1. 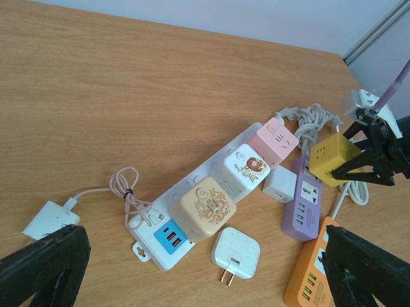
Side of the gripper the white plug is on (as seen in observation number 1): left
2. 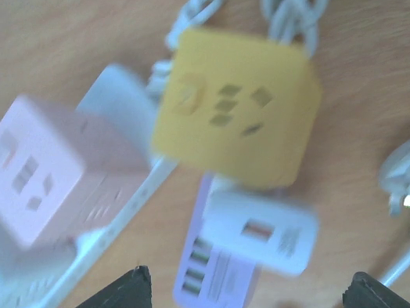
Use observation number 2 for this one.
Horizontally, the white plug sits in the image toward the right.
